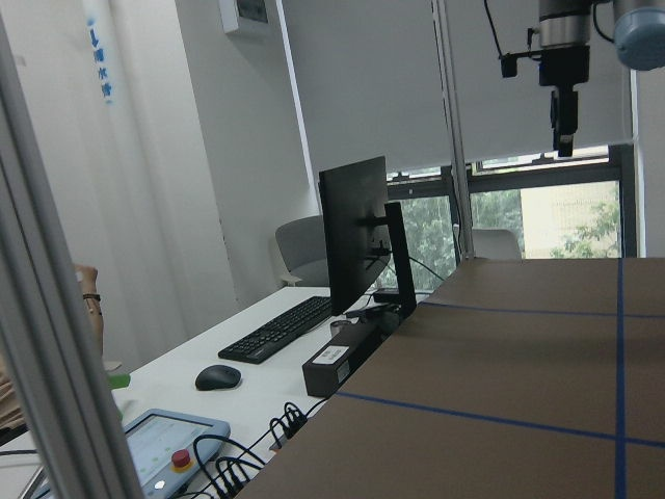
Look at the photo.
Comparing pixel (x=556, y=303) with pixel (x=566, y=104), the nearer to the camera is pixel (x=566, y=104).
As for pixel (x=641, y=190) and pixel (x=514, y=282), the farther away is pixel (x=641, y=190).
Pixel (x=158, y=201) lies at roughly 241.7 centimetres from the camera.
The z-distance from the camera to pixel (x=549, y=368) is 73.1 centimetres.
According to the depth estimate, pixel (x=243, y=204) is 242.6 centimetres from the camera.
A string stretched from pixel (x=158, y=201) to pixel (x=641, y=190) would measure 230.6 centimetres.
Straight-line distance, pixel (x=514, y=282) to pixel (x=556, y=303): 14.9 centimetres.
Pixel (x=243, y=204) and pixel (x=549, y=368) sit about 191.0 centimetres from each other.
